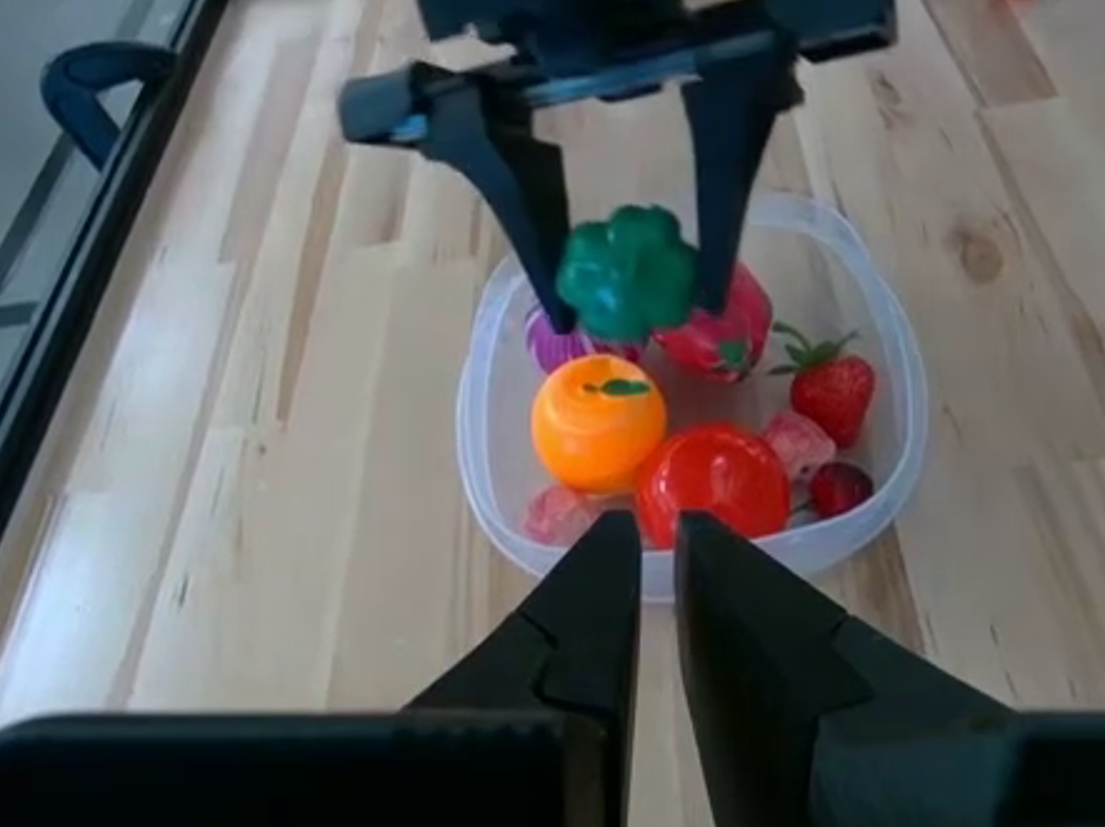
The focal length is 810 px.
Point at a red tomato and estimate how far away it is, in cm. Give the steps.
Location: (713, 485)
Edges: (635, 496), (783, 472)
Size in the image = √((783 − 635)² + (496 − 472)²) = 150 px
Physical size ≈ 5.3 cm
Depth = focal length × physical size ÷ size in the image = 810 × 5.3 ÷ 150 = 28.6 cm
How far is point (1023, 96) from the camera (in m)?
0.423
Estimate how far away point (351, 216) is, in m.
0.472
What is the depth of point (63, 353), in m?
0.440
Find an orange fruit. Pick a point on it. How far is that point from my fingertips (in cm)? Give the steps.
Where the fingertips would meet: at (671, 554), depth ≈ 11.0 cm
Orange fruit: at (601, 423), depth ≈ 29.3 cm
Forward = object depth − fingertip depth = 29.3 − 11.0 = 18.3 cm
Right of the fingertips ≈ -0.8 cm
Down from the fingertips ≈ -1.5 cm
Straight-line distance = √(forward² + right² + down²) = √(18.3² + (-0.8)² + (-1.5)²) = 18.4 cm
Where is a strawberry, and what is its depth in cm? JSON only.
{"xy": [833, 391], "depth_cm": 30.3}
